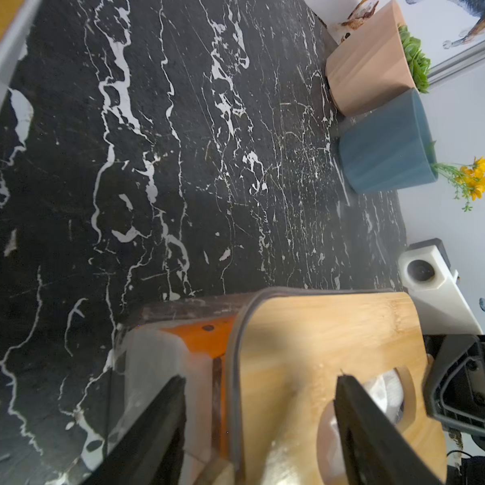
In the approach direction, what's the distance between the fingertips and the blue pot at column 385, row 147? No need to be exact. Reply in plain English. That'd be 342 millimetres.
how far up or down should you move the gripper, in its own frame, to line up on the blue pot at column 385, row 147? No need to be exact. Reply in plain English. The blue pot at column 385, row 147 is 20 millimetres up.
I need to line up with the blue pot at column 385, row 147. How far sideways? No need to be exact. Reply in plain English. Looks like 174 millimetres right.
